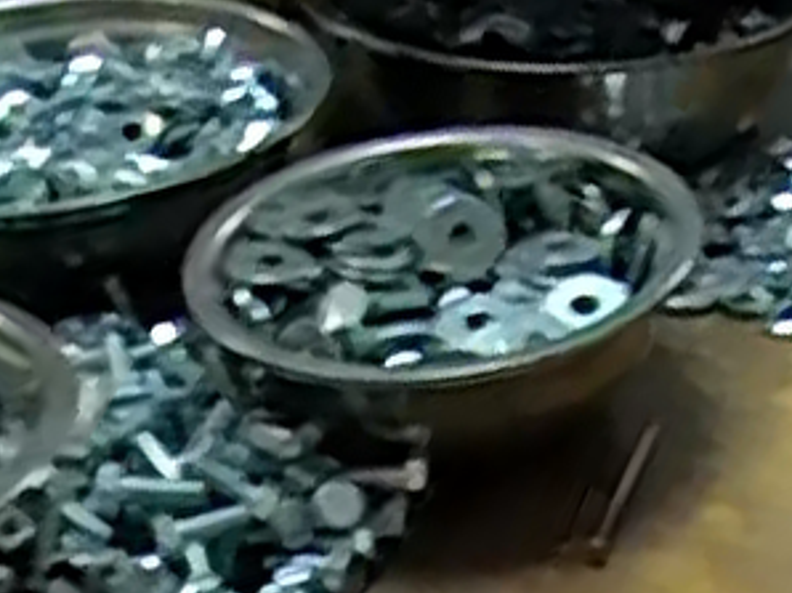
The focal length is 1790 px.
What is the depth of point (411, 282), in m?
0.604
